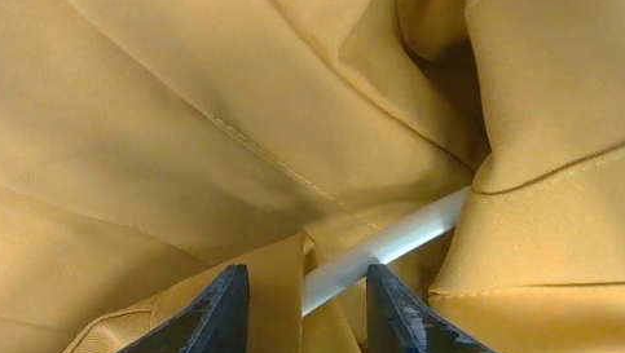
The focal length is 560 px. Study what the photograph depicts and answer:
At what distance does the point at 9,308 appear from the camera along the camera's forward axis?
16.2 cm

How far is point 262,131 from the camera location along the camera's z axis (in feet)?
0.475

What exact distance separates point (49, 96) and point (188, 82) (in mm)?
34

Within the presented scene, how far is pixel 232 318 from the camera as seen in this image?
112mm

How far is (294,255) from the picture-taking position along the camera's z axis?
0.479 ft

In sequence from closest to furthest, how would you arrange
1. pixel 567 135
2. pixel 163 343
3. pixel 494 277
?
pixel 163 343
pixel 567 135
pixel 494 277

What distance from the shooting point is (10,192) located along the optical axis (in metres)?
0.148

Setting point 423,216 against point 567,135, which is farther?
point 423,216

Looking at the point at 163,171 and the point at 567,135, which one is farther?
the point at 163,171

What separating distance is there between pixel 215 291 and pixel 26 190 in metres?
0.068

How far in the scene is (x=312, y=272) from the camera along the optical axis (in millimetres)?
148

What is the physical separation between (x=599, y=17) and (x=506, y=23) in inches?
0.77

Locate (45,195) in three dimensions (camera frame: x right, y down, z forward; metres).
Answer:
(-0.072, 0.005, 0.151)

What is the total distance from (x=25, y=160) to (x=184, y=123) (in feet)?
0.139

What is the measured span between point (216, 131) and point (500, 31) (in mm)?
72

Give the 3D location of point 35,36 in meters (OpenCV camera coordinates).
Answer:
(-0.064, -0.032, 0.130)

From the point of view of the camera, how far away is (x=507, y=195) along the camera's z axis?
4.98 inches

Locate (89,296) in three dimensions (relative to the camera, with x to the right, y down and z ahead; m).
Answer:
(-0.068, 0.037, 0.168)

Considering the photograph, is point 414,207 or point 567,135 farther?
point 414,207

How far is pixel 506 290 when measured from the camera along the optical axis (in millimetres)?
146

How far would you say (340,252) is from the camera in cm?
16.3

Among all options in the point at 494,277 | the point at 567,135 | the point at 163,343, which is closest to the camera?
the point at 163,343

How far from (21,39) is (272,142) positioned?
0.063 metres
